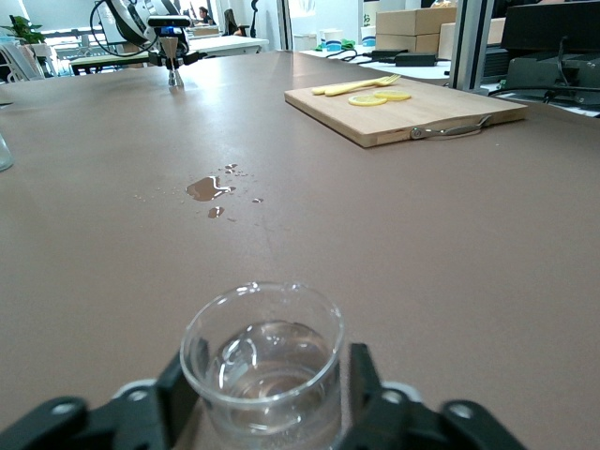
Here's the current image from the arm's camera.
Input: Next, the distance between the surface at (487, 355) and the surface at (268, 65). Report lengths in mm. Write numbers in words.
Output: one thousand two hundred five millimetres
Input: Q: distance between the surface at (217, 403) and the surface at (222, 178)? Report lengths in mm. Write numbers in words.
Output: two hundred eighty-six millimetres
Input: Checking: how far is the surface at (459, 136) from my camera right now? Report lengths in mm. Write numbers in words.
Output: four hundred thirty-four millimetres
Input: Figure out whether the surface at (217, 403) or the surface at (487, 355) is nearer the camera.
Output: the surface at (217, 403)
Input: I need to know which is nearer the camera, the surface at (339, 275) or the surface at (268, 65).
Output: the surface at (339, 275)
